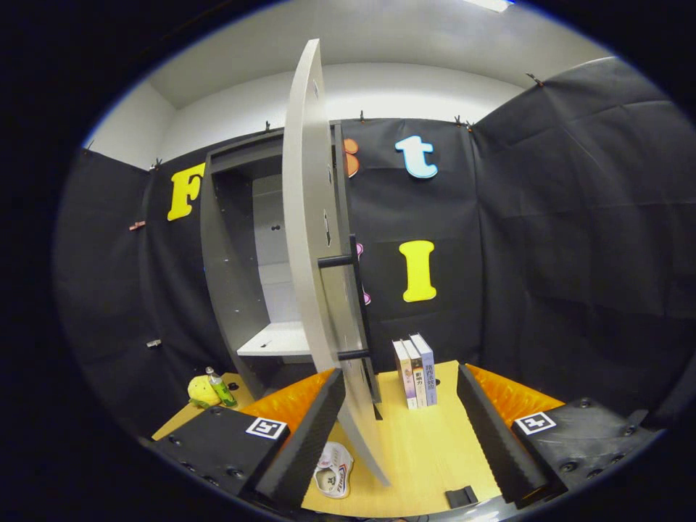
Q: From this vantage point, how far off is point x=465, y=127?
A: About 101 cm from the camera.
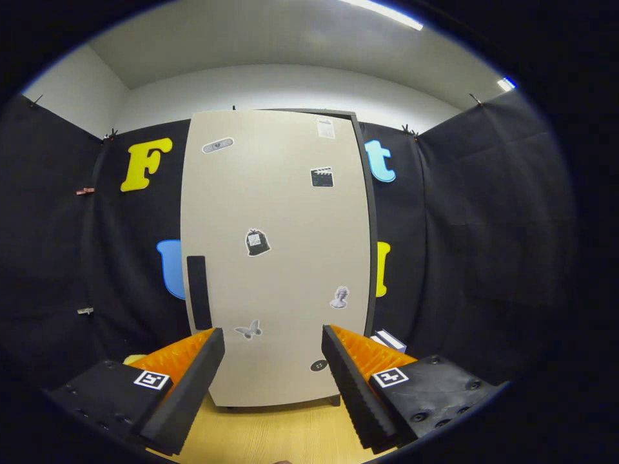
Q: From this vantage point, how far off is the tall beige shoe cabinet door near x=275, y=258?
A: About 37 cm from the camera.
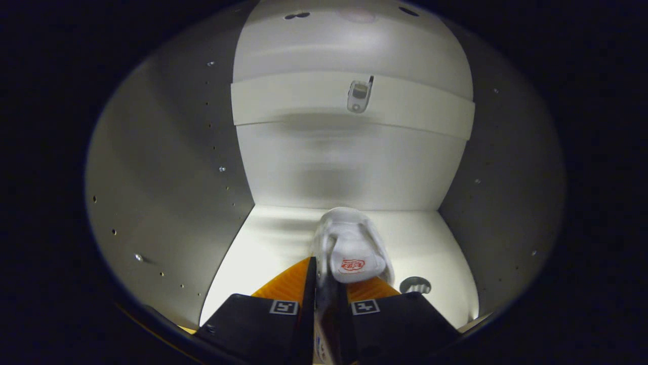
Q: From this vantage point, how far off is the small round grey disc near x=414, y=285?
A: About 15 cm from the camera.
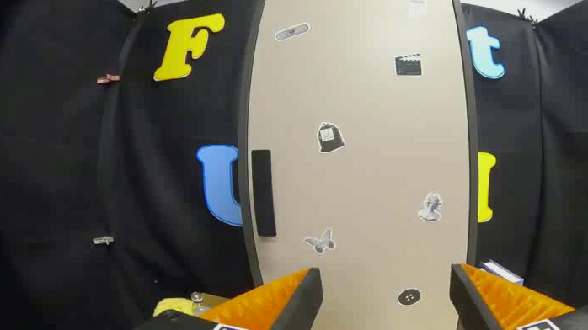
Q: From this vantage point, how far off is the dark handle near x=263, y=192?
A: About 41 cm from the camera.
